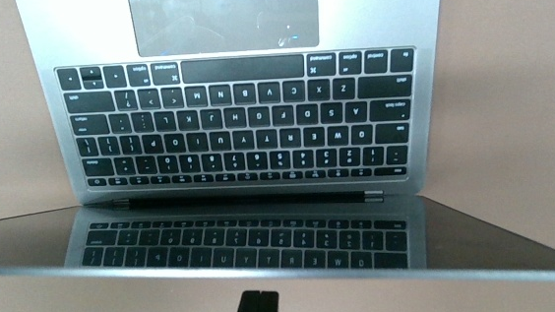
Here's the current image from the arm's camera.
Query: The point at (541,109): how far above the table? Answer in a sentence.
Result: It's 0 millimetres up.
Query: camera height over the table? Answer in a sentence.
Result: The camera is at 301 millimetres.
